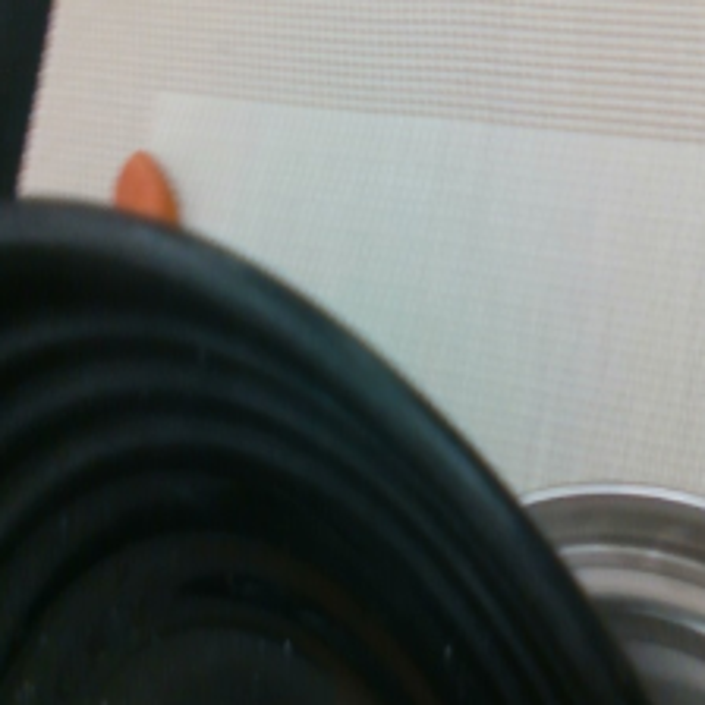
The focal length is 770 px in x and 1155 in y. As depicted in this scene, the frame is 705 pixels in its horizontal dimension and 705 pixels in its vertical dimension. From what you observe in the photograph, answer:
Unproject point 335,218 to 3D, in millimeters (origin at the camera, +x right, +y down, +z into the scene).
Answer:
(-8, -24, 203)

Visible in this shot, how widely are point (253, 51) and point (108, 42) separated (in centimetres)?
4.7

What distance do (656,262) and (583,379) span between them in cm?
2.4

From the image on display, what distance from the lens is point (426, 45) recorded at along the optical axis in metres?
0.203

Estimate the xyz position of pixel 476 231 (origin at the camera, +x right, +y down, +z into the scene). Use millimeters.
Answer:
(28, -20, 192)

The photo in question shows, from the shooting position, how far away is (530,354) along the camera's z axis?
184 millimetres

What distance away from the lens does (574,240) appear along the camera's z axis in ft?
0.606

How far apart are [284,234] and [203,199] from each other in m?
0.026

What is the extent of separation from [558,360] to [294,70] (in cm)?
8.9

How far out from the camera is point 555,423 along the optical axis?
0.180 metres

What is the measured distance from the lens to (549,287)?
0.185 m

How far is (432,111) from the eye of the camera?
20.0 centimetres

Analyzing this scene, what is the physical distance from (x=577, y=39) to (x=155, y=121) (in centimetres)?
11.7

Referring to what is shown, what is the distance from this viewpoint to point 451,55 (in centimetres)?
20.1

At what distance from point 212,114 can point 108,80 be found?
36 mm

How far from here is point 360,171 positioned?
0.203 meters

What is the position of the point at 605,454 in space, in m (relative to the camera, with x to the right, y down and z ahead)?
(0.055, 0.015, 0.176)

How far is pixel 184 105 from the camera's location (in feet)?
0.726
